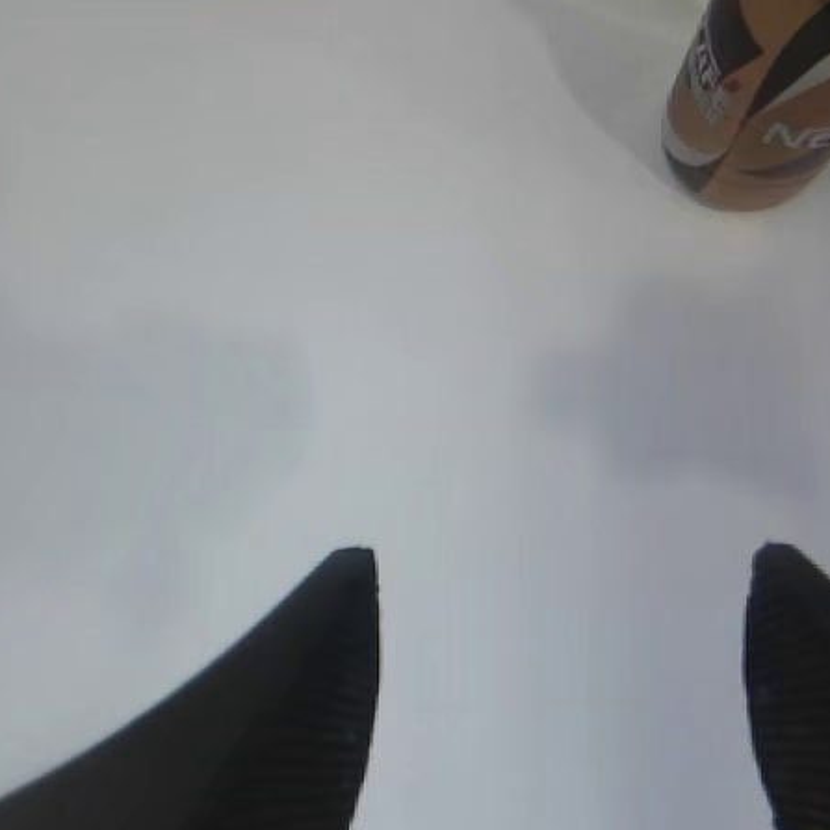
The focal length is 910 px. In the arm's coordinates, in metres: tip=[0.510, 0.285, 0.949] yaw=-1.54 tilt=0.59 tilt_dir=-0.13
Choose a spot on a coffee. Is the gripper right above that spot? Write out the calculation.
Coffee: at (790, 86)
Spot straight below the gripper: (493, 586)
Error right in the picture ≈ 0.071 m
Error up in the picture ≈ 0.132 m
Picture right, in the arm's axes = (cos(yaw), sin(yaw)) = (cos(-1.54), sin(-1.54)) = (0.031, -1.000)
Picture up, in the arm's axes = (-sin(yaw), cos(yaw)) = (1.000, 0.031)
Move = error right × picture right + error up × picture up = 0.071 × (0.031, -1.000) + 0.132 × (1.000, 0.031) = (0.134, -0.067) m
New position = tip + move = (0.510, 0.285) + (0.134, -0.067) = (0.644, 0.218) m
Distance to move = √(0.134² + (-0.067)²) = 0.150 m
Lined up (within 0.02 m)? 0.150 ≥ 0.02, so no
